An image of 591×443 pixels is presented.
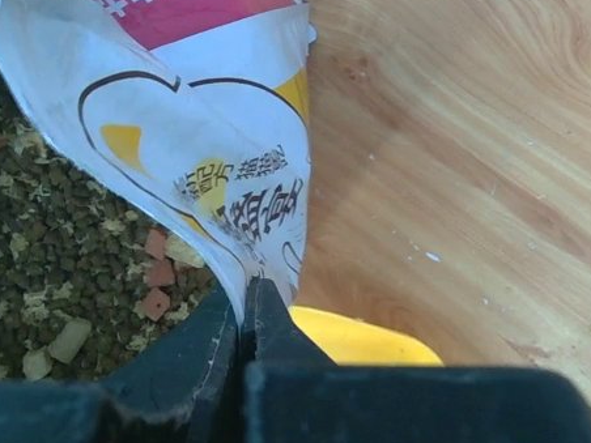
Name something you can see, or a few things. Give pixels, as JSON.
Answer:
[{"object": "pet food", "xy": [49, 248]}]

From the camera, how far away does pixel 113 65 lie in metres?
0.117

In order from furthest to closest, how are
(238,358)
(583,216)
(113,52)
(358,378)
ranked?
1. (583,216)
2. (113,52)
3. (238,358)
4. (358,378)

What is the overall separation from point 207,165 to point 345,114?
9.04 inches

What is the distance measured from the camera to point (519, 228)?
0.320 metres

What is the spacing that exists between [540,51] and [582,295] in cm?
13.6

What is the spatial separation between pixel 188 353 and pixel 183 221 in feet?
0.118

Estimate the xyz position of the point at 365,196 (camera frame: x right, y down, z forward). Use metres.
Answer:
(0.043, -0.015, 0.347)

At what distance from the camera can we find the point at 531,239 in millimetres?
318

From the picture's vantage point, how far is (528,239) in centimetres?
31.9

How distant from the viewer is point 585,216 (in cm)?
30.9

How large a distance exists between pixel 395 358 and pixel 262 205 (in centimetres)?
20.5

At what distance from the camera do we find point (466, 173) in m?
0.328

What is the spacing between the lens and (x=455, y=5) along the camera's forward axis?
328 millimetres

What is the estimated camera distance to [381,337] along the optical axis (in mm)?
331

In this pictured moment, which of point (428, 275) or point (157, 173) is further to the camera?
point (428, 275)

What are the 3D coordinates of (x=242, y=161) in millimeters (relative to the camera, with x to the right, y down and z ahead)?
(-14, -16, 145)
